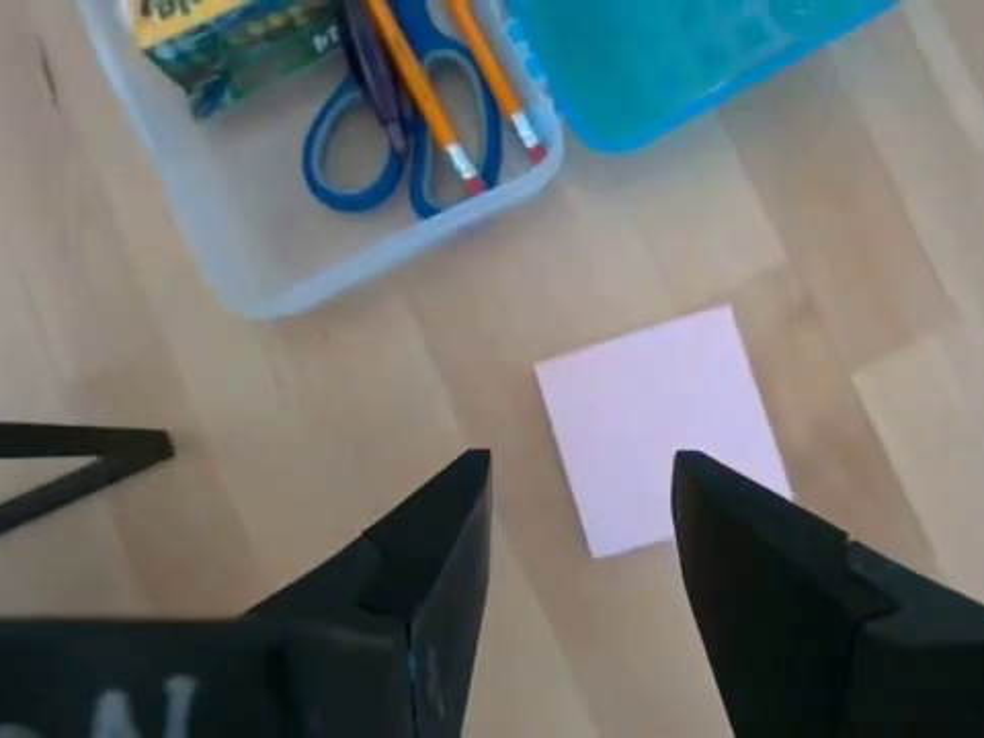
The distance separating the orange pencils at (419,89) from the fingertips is 0.187 m.
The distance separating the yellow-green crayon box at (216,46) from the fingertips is 0.226 m.
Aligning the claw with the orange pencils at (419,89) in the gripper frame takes 0.047 m left and 0.066 m up.
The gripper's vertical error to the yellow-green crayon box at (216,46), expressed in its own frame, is 0.081 m up.
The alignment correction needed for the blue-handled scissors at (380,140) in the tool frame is 0.065 m left and 0.048 m up.
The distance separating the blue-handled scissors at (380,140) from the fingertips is 0.194 m.
